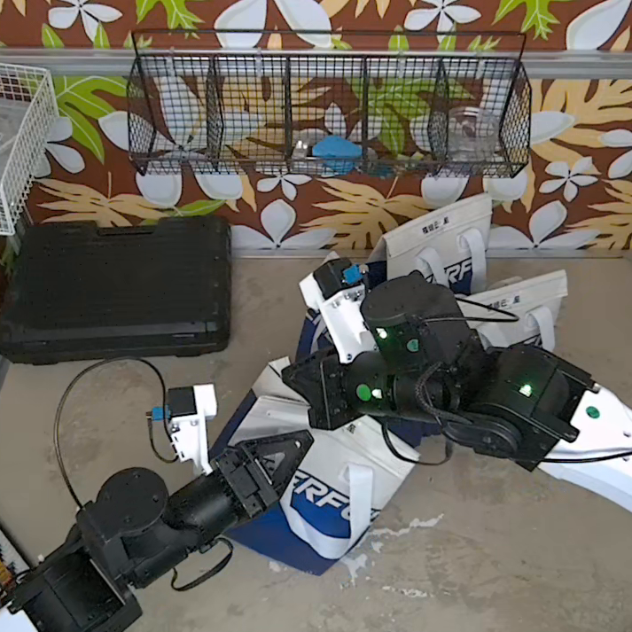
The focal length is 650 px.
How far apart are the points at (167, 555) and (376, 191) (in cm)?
77.1
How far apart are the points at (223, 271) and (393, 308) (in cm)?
68.3
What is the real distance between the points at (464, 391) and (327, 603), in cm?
47.2
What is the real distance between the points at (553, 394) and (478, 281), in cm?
54.3
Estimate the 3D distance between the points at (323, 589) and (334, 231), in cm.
65.3
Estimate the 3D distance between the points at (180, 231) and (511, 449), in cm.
84.1
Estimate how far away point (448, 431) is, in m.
0.48
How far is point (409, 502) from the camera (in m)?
0.90
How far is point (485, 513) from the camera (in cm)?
92.1
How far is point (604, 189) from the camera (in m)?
1.16
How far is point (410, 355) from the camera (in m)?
0.49
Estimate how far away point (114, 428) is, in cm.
99.5
